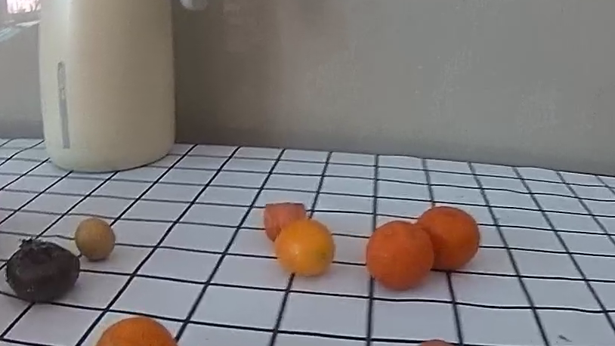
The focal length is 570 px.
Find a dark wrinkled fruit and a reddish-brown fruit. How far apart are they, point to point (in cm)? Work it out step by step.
Dark wrinkled fruit: pixel (42, 271), depth ≈ 28.9 cm
Reddish-brown fruit: pixel (399, 254), depth ≈ 31.6 cm
Gap in the image plane ≈ 20.0 cm
Depth gap = 31.6 - 28.9 = 2.7 cm
Total distance = √(gap in the image plane² + depth gap²) = √(20.0² + 2.7²) = 20.2 cm
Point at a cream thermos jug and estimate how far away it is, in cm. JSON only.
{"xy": [105, 1], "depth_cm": 44.0}
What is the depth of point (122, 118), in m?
0.482
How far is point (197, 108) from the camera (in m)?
0.609
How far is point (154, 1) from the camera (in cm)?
46.7
